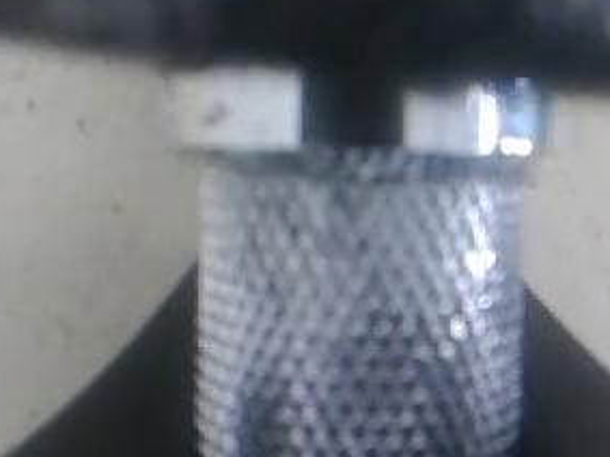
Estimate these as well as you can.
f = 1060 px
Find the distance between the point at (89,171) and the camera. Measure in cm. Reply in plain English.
The point at (89,171) sits about 12.3 cm away.
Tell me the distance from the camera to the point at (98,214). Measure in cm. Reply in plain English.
Roughly 12.4 cm.
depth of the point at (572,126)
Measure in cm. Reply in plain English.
That's 12.5 cm.
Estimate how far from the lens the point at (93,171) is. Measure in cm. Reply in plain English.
I'd estimate 12.3 cm.
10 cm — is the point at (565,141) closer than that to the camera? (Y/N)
N
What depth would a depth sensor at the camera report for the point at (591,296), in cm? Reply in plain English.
Roughly 12.7 cm.
